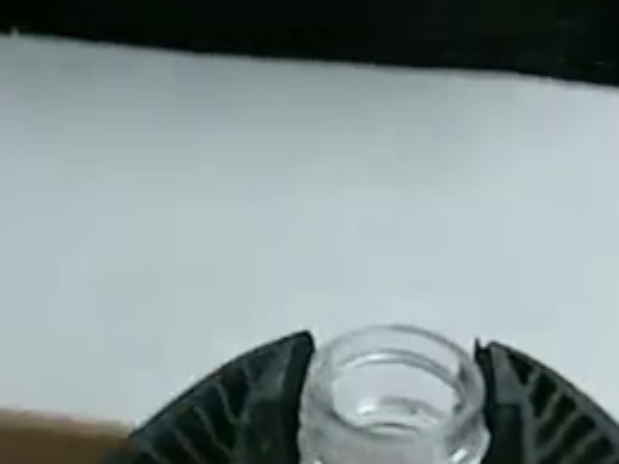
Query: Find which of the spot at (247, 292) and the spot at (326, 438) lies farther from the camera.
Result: spot at (247, 292)
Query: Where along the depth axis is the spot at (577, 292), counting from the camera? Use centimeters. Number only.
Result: 38.0
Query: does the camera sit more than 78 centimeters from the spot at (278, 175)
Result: no
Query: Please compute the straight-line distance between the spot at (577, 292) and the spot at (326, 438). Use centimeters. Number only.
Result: 26.4
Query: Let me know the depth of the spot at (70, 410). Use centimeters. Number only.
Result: 35.4
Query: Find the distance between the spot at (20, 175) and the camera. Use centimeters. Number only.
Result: 42.9
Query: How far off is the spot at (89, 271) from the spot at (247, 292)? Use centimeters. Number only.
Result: 5.7
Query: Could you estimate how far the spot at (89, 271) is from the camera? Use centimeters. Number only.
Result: 39.4
